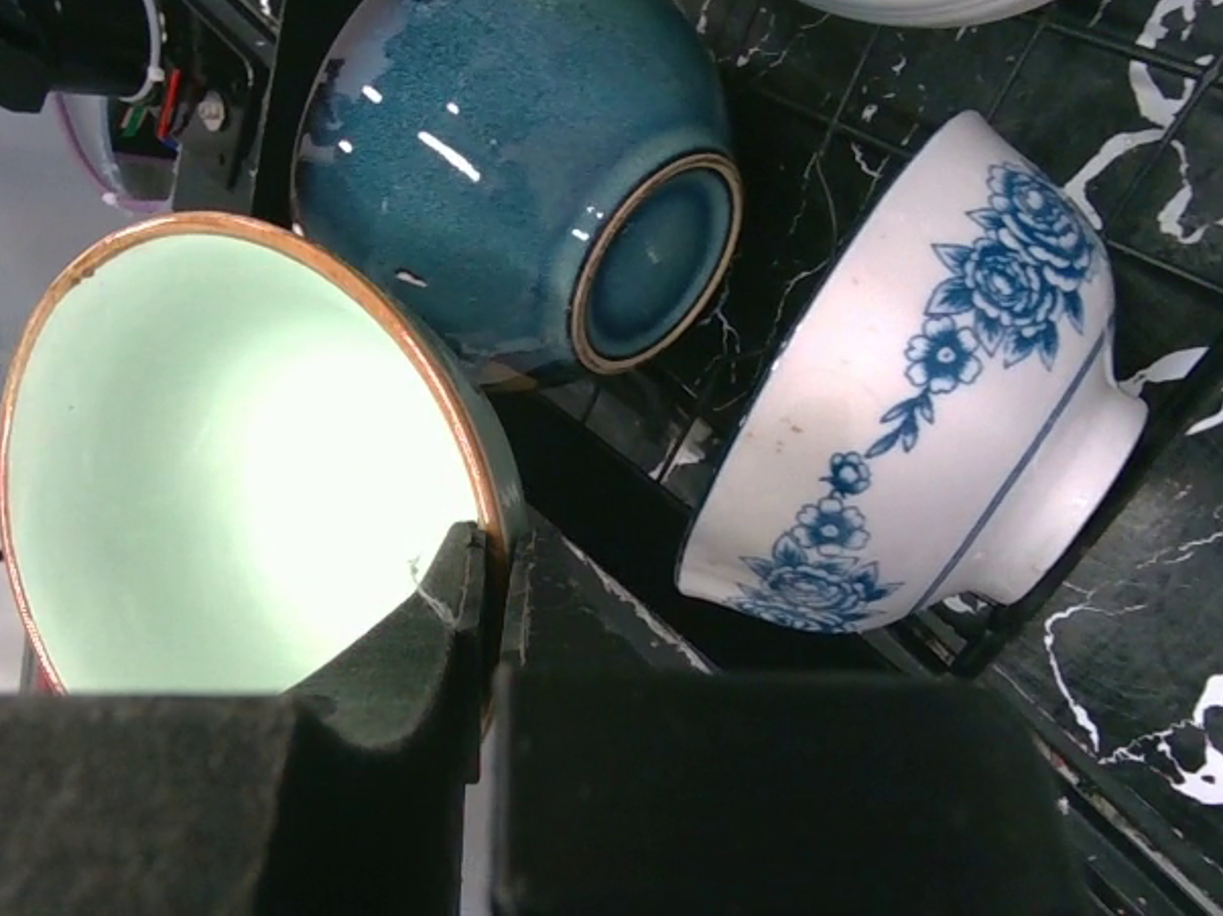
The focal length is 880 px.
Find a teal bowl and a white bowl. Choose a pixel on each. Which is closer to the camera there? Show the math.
Teal bowl: pixel (517, 183), depth ~ 18.7 cm
White bowl: pixel (941, 427), depth ~ 14.3 cm
Depths: 14.3 < 18.7
Answer: white bowl
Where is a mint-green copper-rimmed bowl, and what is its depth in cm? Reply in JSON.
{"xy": [254, 447], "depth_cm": 19.0}
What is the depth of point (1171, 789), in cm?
22.8
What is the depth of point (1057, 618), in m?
0.239
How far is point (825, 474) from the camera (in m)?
0.148
